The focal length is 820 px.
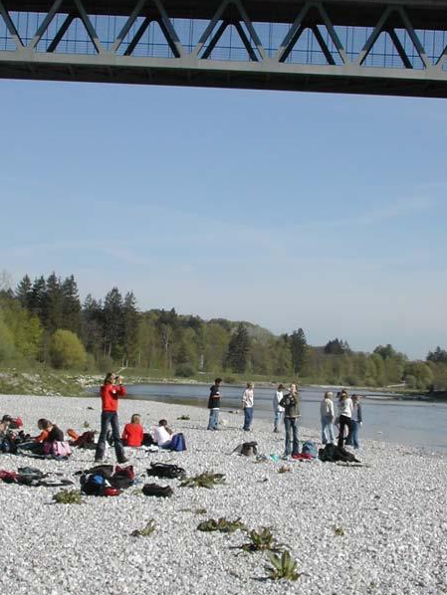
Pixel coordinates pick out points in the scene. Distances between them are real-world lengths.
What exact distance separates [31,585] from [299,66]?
1762cm

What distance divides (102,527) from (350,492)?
6.52 meters

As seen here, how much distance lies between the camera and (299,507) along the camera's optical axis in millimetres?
14931

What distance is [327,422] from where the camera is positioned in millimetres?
26919

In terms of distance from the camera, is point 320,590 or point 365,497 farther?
point 365,497

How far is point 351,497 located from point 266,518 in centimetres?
320

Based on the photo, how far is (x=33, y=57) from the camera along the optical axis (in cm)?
2323

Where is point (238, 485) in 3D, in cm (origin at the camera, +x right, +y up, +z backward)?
(31, -392, -1716)

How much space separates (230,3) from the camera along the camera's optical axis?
23.6 m

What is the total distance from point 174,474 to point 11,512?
471cm

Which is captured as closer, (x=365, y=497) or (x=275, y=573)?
(x=275, y=573)

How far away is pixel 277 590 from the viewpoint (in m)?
9.50

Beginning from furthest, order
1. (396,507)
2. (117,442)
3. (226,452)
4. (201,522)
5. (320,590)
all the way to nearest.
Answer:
(226,452) → (117,442) → (396,507) → (201,522) → (320,590)

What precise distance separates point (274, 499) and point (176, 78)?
14.3m

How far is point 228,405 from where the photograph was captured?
64.6 meters

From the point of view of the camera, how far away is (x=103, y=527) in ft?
40.8

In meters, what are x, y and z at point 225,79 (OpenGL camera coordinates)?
(0.06, 6.64, -24.99)

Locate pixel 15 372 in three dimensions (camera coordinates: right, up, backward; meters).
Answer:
(-16.71, -6.04, -66.01)

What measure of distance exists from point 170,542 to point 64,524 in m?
1.90

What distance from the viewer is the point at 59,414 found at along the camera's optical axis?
38154 millimetres

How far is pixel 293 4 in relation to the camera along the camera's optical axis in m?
24.1

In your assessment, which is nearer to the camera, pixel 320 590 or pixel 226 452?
pixel 320 590

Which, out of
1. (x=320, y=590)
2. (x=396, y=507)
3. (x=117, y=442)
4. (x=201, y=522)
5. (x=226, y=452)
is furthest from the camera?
(x=226, y=452)
